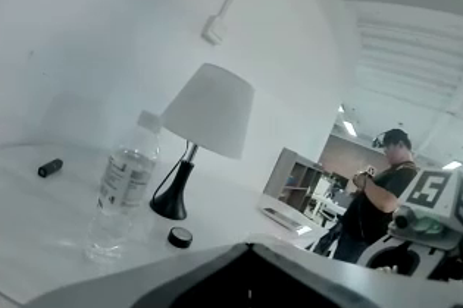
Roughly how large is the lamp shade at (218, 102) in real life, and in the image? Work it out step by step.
Physical size ~ 16.7 cm
Opposite edges: (197, 145), (232, 74)
Apparent size = sqrt((232 - 197)**2 + (145 - 74)**2) = 79 px
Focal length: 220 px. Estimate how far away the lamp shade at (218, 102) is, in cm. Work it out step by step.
Distance from the camera = focal length * physical size / apparent size = 220 * 16.7 / 79 = 46.5 cm
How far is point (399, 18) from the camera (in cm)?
175.4
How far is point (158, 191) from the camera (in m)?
0.599
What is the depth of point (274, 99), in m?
1.352
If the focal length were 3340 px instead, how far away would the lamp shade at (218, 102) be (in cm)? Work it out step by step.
Distance from the camera = focal length * physical size / apparent size = 3340 * 16.7 / 79 = 706.1 cm
